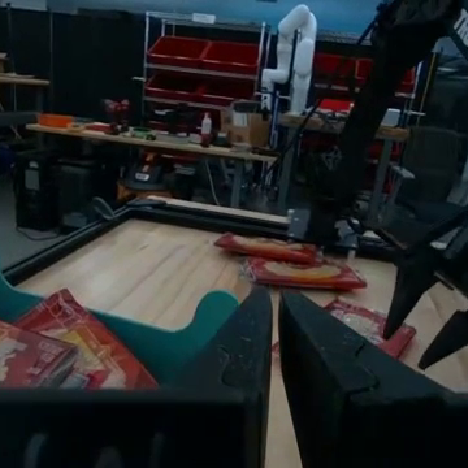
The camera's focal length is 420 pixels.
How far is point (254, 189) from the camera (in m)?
3.33
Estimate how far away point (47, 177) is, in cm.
280.0
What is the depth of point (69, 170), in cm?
275.3
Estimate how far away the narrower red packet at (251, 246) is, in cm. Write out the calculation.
True span ≈ 16.3 cm
Edges: (216, 241), (316, 256)
Span in the image = √((316 − 216)² + (256 − 241)²) = 101 px
Distance = focal length × true span / span in the image = 420 × 16.3 / 101 = 67.8 cm
